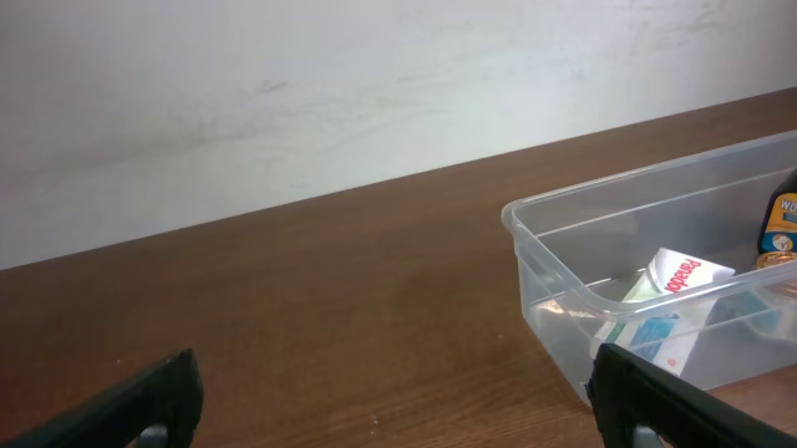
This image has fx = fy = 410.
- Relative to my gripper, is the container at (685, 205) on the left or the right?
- Right
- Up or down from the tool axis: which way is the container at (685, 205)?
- Down
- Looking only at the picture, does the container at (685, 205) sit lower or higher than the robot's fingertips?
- Higher
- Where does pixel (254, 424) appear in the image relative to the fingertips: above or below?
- Below
